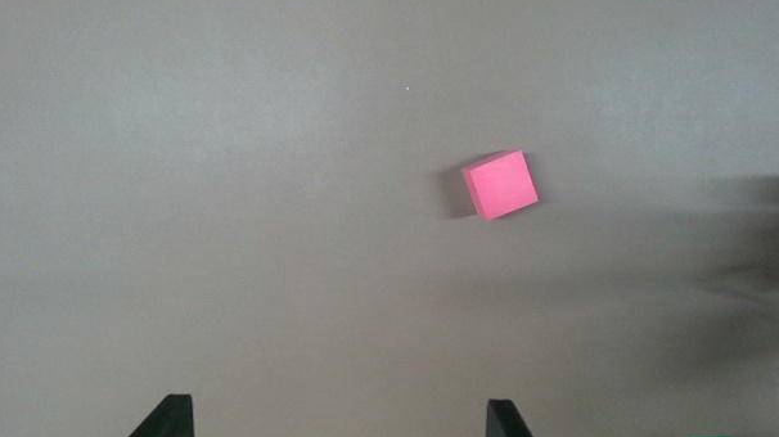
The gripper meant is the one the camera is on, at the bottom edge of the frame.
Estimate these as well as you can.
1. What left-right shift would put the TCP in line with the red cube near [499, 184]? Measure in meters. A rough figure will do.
0.15 meters to the right
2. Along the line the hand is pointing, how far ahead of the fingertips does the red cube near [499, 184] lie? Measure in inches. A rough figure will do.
15 inches
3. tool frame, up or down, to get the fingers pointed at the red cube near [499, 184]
up
